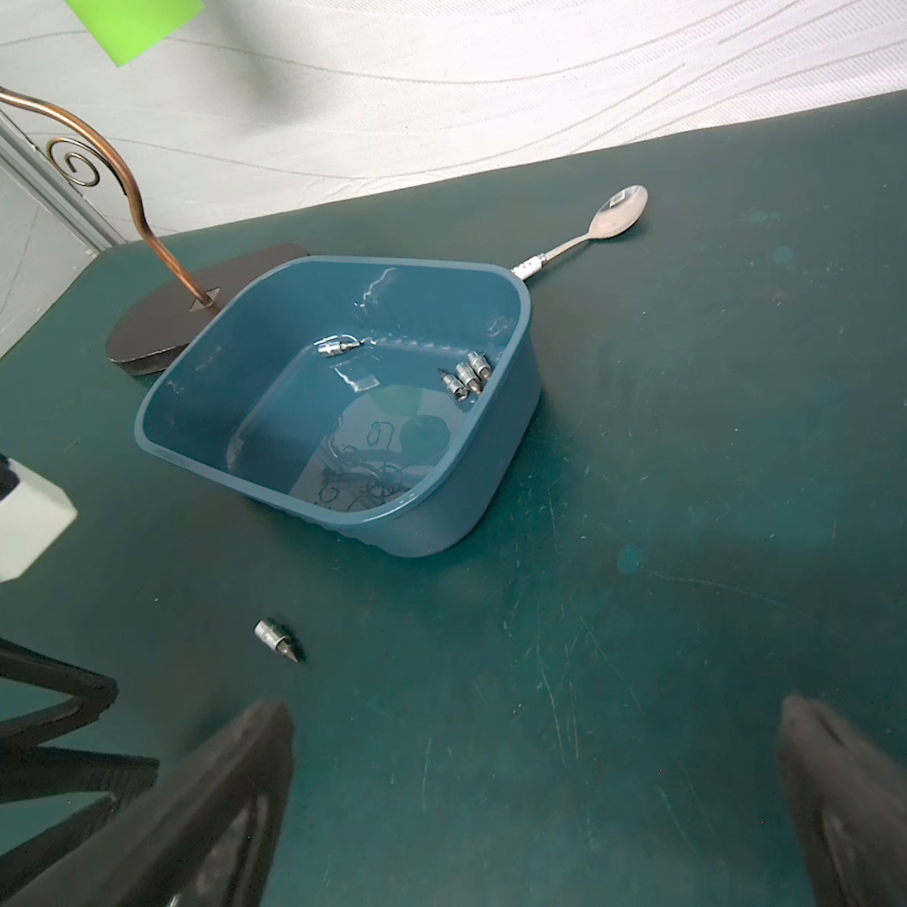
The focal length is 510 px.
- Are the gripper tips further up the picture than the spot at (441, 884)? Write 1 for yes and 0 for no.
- 1.
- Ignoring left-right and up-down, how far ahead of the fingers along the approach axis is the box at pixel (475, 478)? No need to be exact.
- Close to 17 centimetres.
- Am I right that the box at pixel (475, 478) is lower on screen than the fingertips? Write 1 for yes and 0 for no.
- 0.
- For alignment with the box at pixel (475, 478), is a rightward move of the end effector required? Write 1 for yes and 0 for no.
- 0
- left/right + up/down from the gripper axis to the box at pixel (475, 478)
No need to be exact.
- Shift 2 centimetres to the left and 4 centimetres down.
